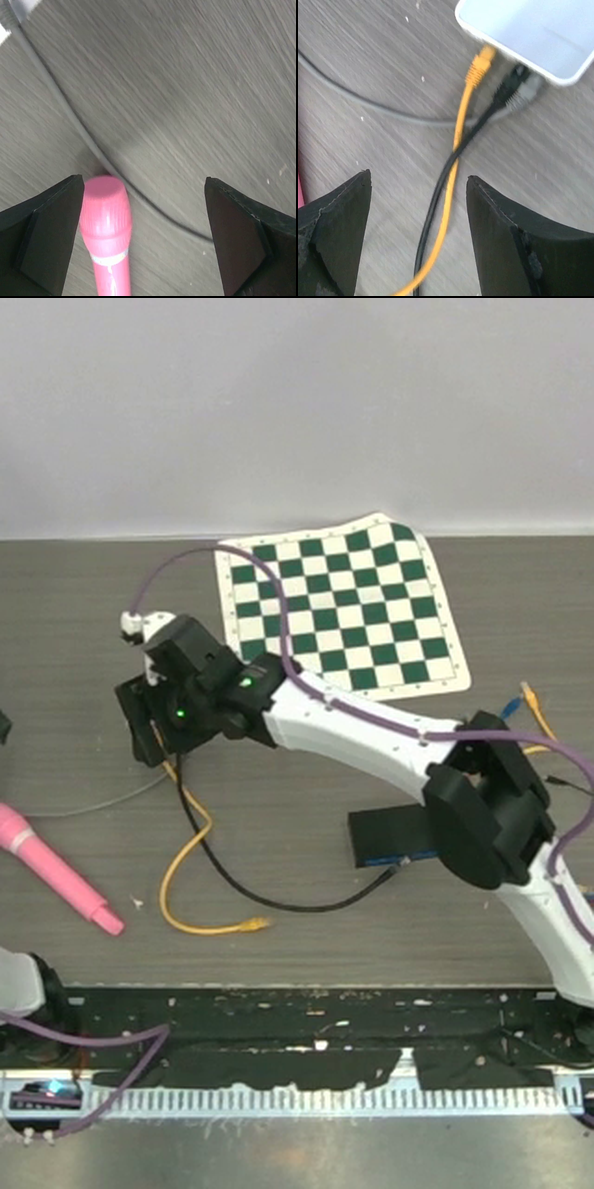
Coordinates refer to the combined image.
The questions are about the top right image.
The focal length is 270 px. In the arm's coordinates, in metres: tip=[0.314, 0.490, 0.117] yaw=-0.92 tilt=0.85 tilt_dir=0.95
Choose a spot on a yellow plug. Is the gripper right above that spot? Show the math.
Yellow plug: pixel (479, 65)
Spot straight below the gripper: (451, 159)
Gap right in the image ~ 0.025 m
Gap up in the image ~ 0.077 m
Image right, in the arm's axes = (cos(yaw), sin(yaw)) = (cos(-0.92), sin(-0.92)) = (0.606, -0.796)
Image up, in the arm's axes = (-sin(yaw), cos(yaw)) = (0.796, 0.606)
Move = gap right * image right + gap up * image up = 0.025 * (0.606, -0.796) + 0.077 * (0.796, 0.606) = (0.076, 0.027) m
New position = tip + move = (0.314, 0.490) + (0.076, 0.027) = (0.390, 0.517) m
Length of the move = sqrt(0.076**2 + 0.027**2) = 0.081 m
Lined up (within 0.02 m)? 0.081 >= 0.02, so no
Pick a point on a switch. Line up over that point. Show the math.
Switch: pixel (544, 31)
Spot straight below the gripper: (451, 159)
Gap right in the image ~ 0.070 m
Gap up in the image ~ 0.097 m
Image right, in the arm's axes = (cos(yaw), sin(yaw)) = (cos(-0.92), sin(-0.92)) = (0.606, -0.796)
Image up, in the arm's axes = (-sin(yaw), cos(yaw)) = (0.796, 0.606)
Move = gap right * image right + gap up * image up = 0.070 * (0.606, -0.796) + 0.097 * (0.796, 0.606) = (0.120, 0.003) m
New position = tip + move = (0.314, 0.490) + (0.120, 0.003) = (0.434, 0.493) m
Length of the move = sqrt(0.120**2 + 0.003**2) = 0.120 m
Lined up before moving (within 0.02 m)? 0.120 >= 0.02, so no
